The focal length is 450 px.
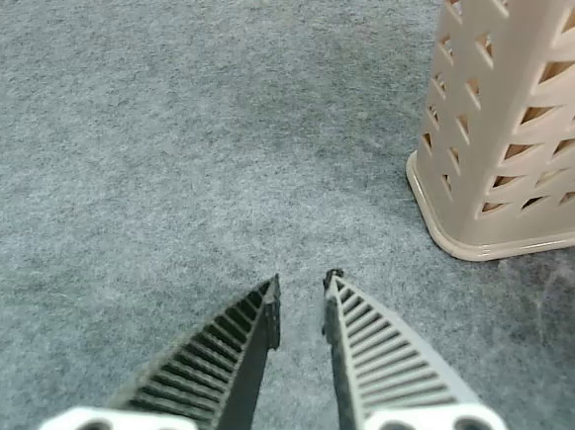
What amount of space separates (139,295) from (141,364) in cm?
3.2

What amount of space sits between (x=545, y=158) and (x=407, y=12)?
22.3cm

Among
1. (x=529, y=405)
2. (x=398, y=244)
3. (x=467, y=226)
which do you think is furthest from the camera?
(x=398, y=244)

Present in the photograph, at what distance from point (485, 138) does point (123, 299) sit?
6.38 inches

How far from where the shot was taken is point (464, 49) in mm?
153

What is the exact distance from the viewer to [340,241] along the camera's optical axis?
0.210 m

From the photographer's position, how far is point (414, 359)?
88 mm

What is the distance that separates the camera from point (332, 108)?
272 millimetres

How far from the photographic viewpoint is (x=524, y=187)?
0.536 feet

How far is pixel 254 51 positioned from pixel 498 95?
21.4 centimetres

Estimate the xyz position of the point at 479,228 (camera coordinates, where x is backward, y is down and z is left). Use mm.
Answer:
(-185, 6, -79)

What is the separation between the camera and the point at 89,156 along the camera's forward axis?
26.2 centimetres

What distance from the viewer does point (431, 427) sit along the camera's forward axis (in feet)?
0.224

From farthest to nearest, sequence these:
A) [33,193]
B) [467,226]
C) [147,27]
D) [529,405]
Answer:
1. [147,27]
2. [33,193]
3. [467,226]
4. [529,405]

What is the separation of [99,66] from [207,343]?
0.281 metres

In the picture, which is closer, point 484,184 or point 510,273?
point 484,184

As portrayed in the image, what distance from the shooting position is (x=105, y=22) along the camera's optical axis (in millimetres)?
357

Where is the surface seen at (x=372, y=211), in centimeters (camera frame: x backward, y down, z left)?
(-22.0, -0.2, -4.2)

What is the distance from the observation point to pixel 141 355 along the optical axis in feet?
0.603

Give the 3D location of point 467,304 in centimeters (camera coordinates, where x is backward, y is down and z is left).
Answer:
(-18.5, 3.7, -7.5)

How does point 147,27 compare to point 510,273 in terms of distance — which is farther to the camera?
point 147,27

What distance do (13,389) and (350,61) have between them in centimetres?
26.0

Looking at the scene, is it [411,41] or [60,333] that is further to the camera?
[411,41]
